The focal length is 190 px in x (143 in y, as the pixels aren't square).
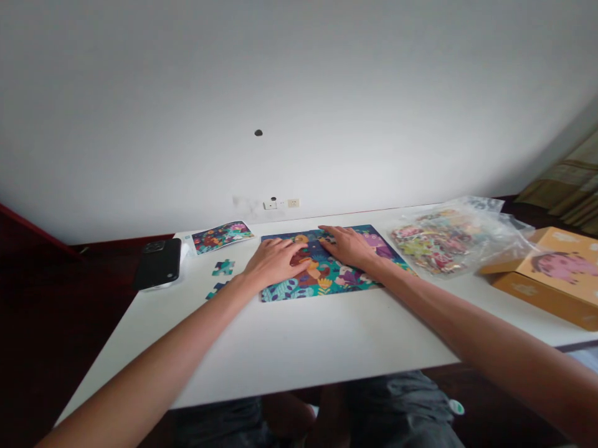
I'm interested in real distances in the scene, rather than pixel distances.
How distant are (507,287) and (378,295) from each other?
0.221m

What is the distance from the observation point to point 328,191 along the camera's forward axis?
1.391m

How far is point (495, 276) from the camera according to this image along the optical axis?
14.34 inches

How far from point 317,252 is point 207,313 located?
0.268 m

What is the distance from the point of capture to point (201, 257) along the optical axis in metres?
0.471

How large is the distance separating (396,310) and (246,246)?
362 mm

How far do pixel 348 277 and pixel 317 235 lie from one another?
0.537 ft

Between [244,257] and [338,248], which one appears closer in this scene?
[338,248]

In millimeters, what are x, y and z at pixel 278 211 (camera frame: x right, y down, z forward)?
(-156, -126, 1471)

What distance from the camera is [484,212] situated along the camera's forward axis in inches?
17.42

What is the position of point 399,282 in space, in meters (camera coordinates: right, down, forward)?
(0.167, 0.128, 0.326)

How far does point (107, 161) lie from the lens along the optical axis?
3.794 ft

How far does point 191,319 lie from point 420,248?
463 millimetres

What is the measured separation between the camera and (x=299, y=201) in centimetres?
142.6

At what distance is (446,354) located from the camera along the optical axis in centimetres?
27.4

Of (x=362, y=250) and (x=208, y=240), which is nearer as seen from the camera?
(x=362, y=250)

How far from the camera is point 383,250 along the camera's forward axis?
464 mm

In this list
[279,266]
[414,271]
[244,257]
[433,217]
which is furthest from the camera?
[433,217]

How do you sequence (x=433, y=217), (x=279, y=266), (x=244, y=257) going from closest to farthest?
(x=279, y=266)
(x=244, y=257)
(x=433, y=217)

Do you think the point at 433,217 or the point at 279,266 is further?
the point at 433,217

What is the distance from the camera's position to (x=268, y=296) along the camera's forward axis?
0.365 m

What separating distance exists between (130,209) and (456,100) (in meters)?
2.273

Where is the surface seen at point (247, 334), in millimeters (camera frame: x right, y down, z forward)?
(-83, 237, 311)
